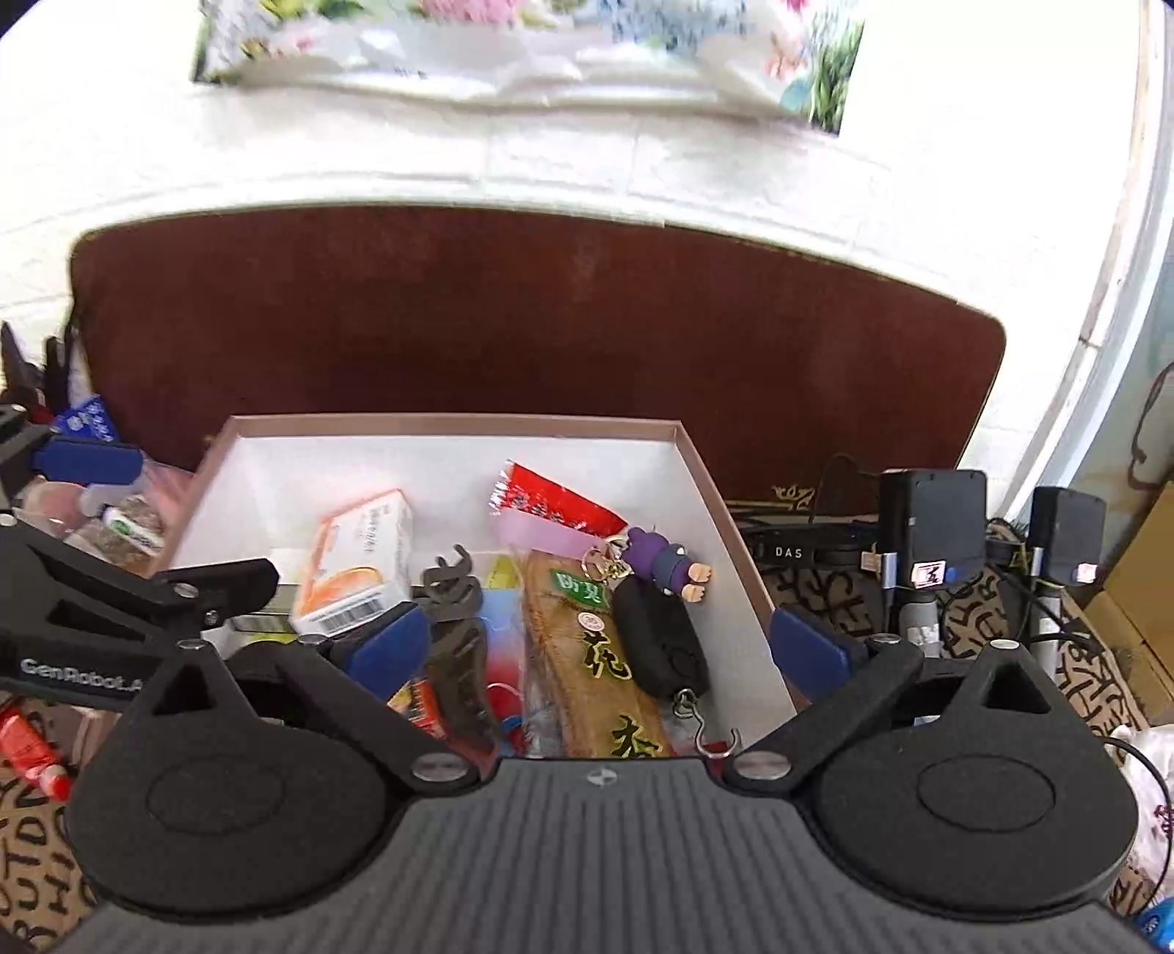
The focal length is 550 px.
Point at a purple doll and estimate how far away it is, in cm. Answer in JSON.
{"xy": [658, 561], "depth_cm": 32.0}
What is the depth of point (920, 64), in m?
0.290
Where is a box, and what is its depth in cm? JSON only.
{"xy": [271, 478], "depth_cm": 31.7}
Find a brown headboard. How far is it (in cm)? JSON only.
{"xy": [784, 359], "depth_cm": 40.1}
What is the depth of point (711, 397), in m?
0.414
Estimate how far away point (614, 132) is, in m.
0.318
